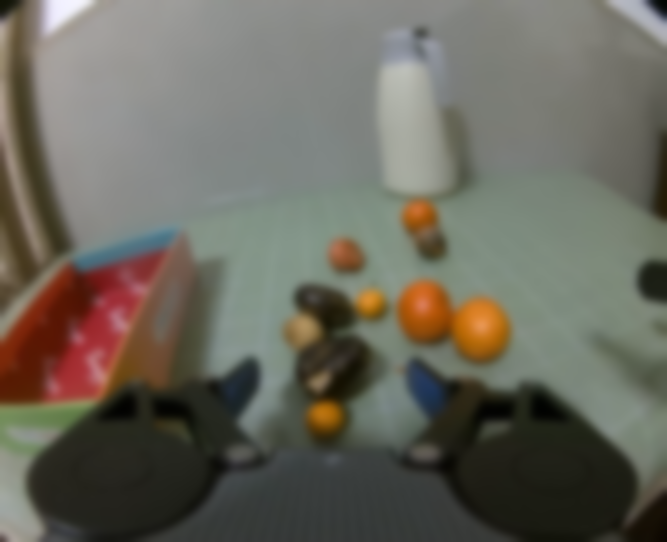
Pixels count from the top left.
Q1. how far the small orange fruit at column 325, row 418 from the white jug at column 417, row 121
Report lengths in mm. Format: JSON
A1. {"result_mm": 398}

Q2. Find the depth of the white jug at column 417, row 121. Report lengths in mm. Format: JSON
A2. {"result_mm": 380}

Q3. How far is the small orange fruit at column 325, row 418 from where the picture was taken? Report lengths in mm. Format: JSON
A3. {"result_mm": 145}

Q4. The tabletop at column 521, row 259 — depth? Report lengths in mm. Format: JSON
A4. {"result_mm": 275}

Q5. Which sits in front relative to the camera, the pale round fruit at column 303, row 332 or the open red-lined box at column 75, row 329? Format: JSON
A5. {"result": "pale round fruit"}

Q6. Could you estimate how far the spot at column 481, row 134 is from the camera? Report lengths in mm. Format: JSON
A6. {"result_mm": 511}

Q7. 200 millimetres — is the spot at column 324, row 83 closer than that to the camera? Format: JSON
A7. {"result": false}

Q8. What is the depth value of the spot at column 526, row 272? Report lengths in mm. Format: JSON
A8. {"result_mm": 255}

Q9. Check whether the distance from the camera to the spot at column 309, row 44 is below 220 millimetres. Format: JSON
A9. {"result": false}

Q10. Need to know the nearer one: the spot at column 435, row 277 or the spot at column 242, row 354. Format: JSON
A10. {"result": "spot at column 242, row 354"}

